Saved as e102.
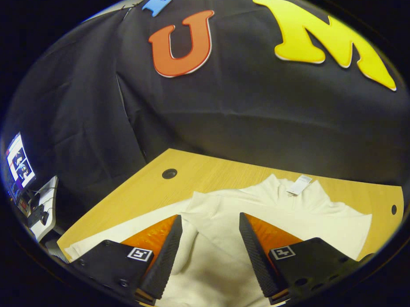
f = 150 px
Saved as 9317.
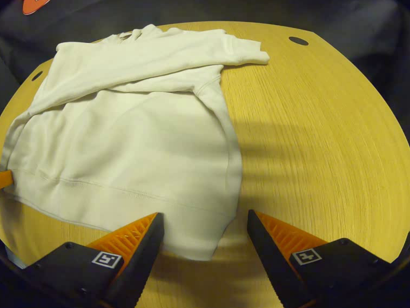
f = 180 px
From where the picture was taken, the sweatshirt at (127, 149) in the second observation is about 19 cm away.
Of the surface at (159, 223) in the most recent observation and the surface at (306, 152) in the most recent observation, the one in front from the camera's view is the surface at (159, 223) in the most recent observation.
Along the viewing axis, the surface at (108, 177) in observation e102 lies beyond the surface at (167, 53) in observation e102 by 35 cm.
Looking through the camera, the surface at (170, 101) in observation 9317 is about 23 cm away.
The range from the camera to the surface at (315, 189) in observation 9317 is 16 cm.
